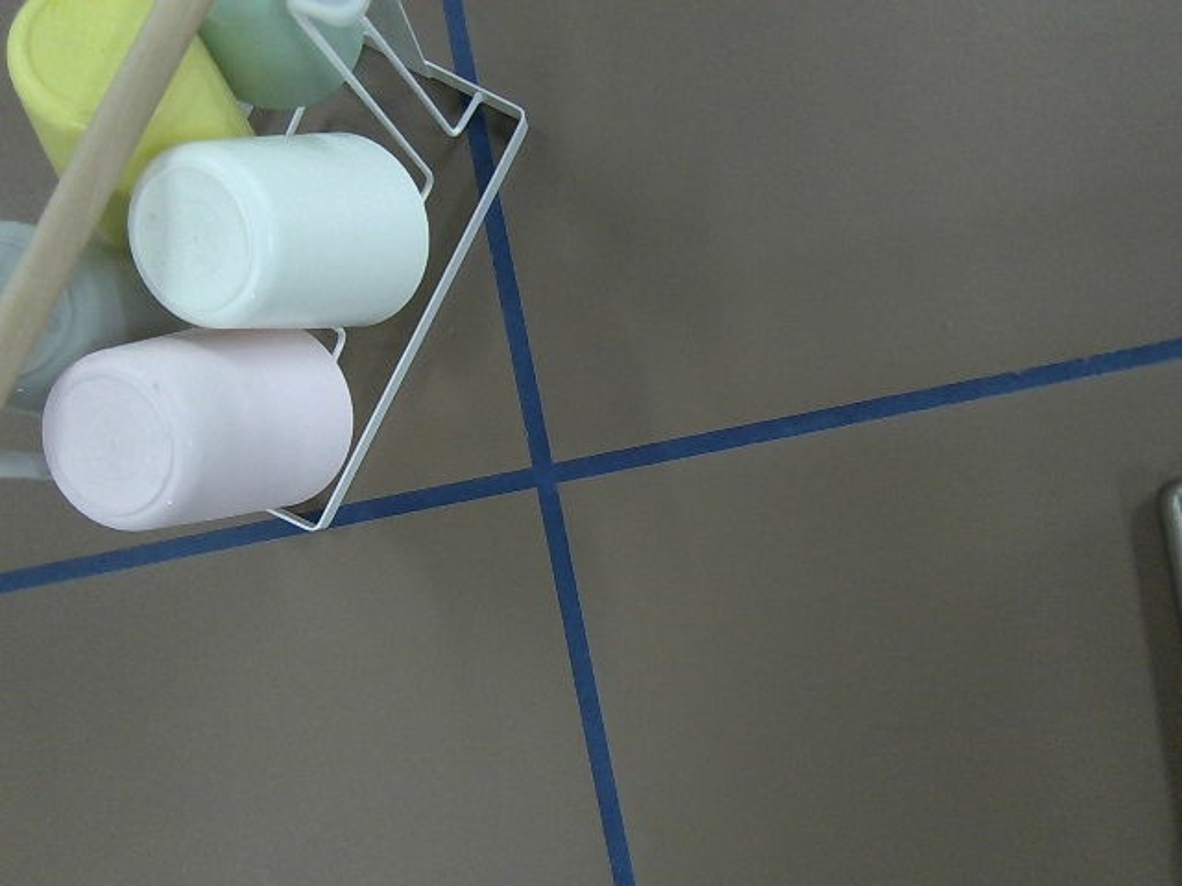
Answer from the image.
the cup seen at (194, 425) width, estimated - 6.2 cm
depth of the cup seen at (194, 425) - 26.4 cm
